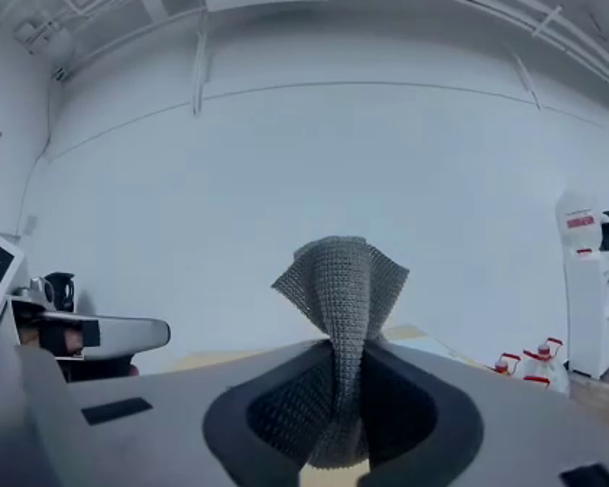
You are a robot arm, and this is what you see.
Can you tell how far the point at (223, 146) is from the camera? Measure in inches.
46.1

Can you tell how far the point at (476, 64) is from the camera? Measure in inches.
43.4

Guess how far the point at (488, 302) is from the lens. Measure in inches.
36.4

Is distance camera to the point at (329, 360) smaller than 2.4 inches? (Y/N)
N

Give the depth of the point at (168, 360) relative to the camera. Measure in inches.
42.1

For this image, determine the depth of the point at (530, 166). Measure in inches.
38.3

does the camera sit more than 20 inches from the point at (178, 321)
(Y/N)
Y

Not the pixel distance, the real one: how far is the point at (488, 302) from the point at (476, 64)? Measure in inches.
73.0

